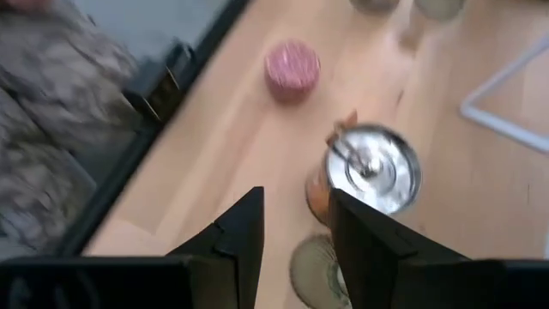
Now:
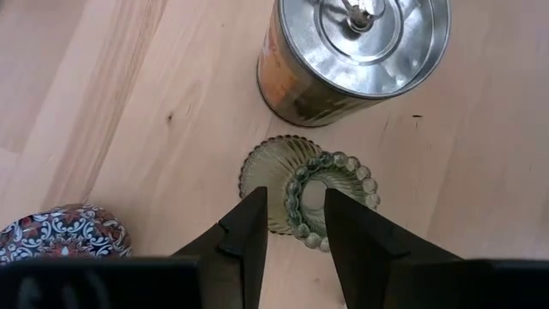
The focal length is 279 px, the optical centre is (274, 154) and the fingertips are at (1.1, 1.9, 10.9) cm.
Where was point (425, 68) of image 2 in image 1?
[411, 199]
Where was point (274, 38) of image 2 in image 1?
[322, 177]
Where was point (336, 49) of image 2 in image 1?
[357, 186]
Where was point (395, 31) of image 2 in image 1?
[391, 177]
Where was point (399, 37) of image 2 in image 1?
[394, 181]
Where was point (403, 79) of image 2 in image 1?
[398, 205]
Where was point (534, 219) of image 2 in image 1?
out of view
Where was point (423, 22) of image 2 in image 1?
[408, 173]
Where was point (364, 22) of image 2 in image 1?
[372, 172]
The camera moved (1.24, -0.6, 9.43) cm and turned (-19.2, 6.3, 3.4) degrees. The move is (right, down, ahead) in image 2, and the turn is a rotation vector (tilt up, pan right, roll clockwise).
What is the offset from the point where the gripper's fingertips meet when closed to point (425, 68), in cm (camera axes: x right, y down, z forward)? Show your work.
Match in image 1: (411, 199)
Lens distortion: small
Corrected for the turn = (411, 199) rotated by (19.2, -6.3, -3.4) degrees = (375, 98)
Disparity in x = 375 - 425 = -50 px
Pixels from centre = 375 - 274 = 101 px
Depth = (focal length * move right - pixels from centre * move ahead) / disparity = (279 * 1.24 - 101 * 9.43) / (-50) = (345.96 - 952.43) / (-50) = -606.47 / (-50) = 12.1 cm
Right of the camera = (x - centre x) * depth / focal length = (425 - 274) * 12.1 / 279 = 6.5 cm
Down from the camera = (y - centre y) * depth / focal length = (68 - 154) * 12.1 / 279 = -3.7 cm
From the fingertips = (right, down, depth) - fingertips = (6.5, -3.7, 12.1) - (1.1, 1.9, 10.9) = (5.4, -5.6, 1.2) cm
Is that point where the fingertips would close? no
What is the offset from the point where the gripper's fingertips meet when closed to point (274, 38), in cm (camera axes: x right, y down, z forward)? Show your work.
Match in image 1: (322, 177)
Lens distortion: small
Corrected for the turn = (322, 177) rotated by (19.2, -6.3, -3.4) degrees = (290, 80)
Disparity in y = 80 - 38 = 42 px
Pixels from centre = 80 - 154 = -74 px
Depth = (focal length * move down - pixels from centre * move ahead) / disparity = (279 * (-0.6) - (-74) * 9.43) / 42 = (-167.4 - (-697.82)) / 42 = 530.42 / 42 = 12.6 cm
Right of the camera = (x - centre x) * depth / focal length = (274 - 274) * 12.6 / 279 = 0.0 cm
Down from the camera = (y - centre y) * depth / focal length = (38 - 154) * 12.6 / 279 = -5.2 cm
From the fingertips = (right, down, depth) - fingertips = (0.0, -5.2, 12.6) - (1.1, 1.9, 10.9) = (-1.1, -7.1, 1.7) cm
Is that point where the fingertips would close? no
